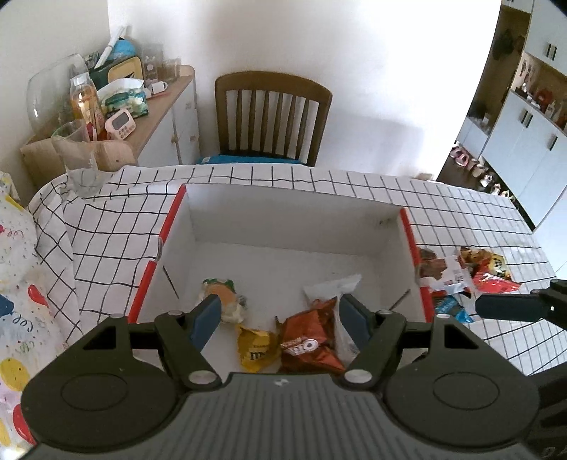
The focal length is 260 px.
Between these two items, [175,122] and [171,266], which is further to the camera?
[175,122]

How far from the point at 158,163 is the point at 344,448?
69.1 centimetres

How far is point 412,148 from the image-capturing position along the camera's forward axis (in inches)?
45.31

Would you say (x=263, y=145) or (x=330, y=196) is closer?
(x=330, y=196)

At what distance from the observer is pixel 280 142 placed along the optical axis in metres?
1.05

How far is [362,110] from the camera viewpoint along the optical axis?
3.289 feet

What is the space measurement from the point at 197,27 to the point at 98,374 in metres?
1.05

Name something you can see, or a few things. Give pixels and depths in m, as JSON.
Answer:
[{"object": "black-and-white grid tablecloth", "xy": [106, 241], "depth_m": 0.353}, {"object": "yellow candy bag", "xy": [255, 350], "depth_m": 0.251}, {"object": "shiny reddish-brown foil bag", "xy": [312, 348], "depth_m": 0.230}]

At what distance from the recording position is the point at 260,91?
2.977 ft

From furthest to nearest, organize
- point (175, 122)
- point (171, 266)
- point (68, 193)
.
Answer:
1. point (175, 122)
2. point (68, 193)
3. point (171, 266)

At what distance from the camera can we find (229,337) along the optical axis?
28.7cm

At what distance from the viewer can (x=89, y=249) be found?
340 millimetres

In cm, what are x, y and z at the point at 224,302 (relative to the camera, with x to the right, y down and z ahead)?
(-6.2, 7.3, 28.3)

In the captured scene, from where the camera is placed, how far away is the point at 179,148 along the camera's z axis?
2.551 ft

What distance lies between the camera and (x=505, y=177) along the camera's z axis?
5.638 ft

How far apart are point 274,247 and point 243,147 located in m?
0.82

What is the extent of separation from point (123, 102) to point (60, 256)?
1.366ft

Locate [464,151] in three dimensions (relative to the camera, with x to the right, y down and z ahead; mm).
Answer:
(1867, -862, 2138)
